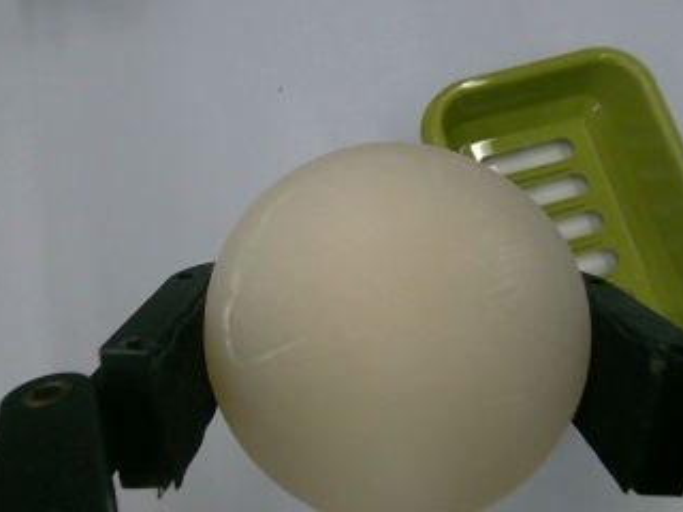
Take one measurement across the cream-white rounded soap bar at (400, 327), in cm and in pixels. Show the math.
Physical size: about 6.4 cm
Opposite edges: (205, 327), (588, 327)
Size in pixels = 588 - 205 = 383 px
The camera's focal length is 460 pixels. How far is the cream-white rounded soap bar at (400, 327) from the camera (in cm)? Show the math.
Distance from the camera = focal length * physical size / size in pixels = 460 * 6.4 / 383 = 7.7 cm
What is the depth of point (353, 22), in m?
0.23
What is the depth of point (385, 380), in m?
0.07
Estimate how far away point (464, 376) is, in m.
0.07
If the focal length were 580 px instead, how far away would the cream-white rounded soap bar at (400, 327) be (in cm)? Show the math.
Distance from the camera = focal length * physical size / size in pixels = 580 * 6.4 / 383 = 9.7 cm
